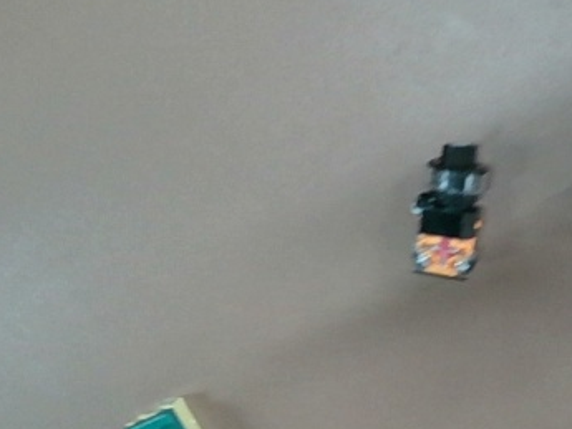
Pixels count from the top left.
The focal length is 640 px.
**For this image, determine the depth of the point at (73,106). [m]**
0.461 metres or so.

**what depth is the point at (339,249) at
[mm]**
It's 417 millimetres away.

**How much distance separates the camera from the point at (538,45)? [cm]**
Approximately 35.6 centimetres.

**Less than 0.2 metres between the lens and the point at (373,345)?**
nope

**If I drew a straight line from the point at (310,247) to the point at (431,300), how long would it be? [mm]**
~86 millimetres

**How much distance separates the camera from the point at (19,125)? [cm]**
Its depth is about 47.7 centimetres.

